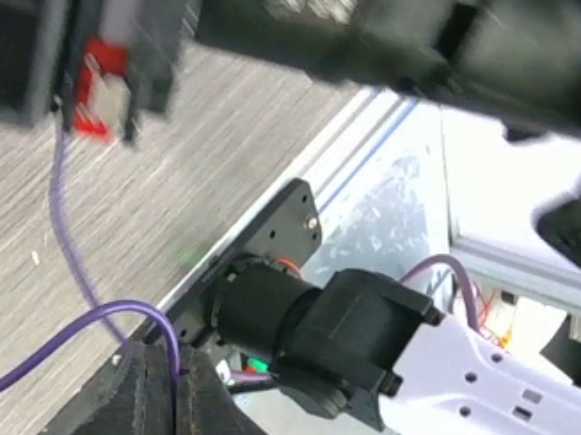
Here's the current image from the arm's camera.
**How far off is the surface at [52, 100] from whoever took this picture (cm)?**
Around 13.7 cm.

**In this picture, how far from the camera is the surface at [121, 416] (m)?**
It's about 0.095 m away.

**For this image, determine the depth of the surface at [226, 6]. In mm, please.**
Roughly 141 mm.

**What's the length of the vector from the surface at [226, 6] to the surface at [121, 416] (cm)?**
Around 8.4 cm.

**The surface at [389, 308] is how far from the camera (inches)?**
The depth is 16.1 in.

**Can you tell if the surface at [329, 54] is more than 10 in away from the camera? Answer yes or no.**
no

